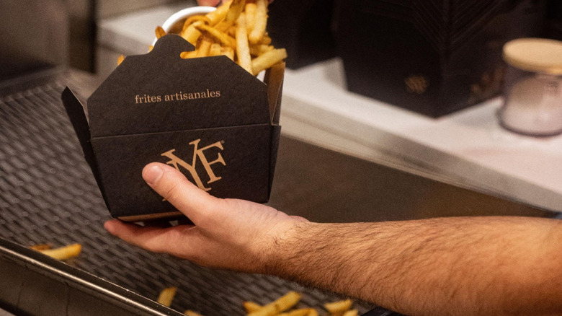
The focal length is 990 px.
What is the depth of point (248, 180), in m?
0.884
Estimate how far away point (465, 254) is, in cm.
81.2
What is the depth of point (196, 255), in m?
0.896
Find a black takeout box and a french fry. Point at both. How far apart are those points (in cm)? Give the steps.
Black takeout box: pixel (179, 128), depth ≈ 83.9 cm
French fry: pixel (243, 45), depth ≈ 86.9 cm
Difference in the image plane ≈ 9.1 cm
Depth difference = 86.9 − 83.9 = 3.0 cm
Straight-line distance = √(difference in the image plane² + depth difference²) = √(9.1² + 3.0²) = 9.6 cm
